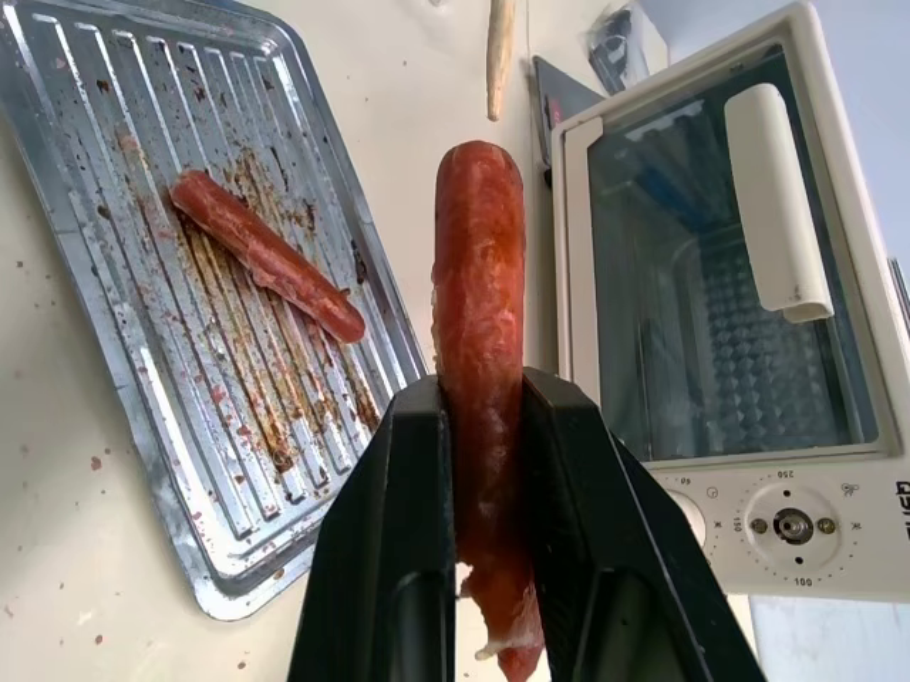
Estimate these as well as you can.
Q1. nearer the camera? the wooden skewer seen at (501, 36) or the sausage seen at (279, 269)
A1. the wooden skewer

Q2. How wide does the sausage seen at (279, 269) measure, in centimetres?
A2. 2 centimetres

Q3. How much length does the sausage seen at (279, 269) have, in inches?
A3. 4 inches

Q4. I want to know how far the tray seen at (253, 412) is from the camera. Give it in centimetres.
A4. 21 centimetres

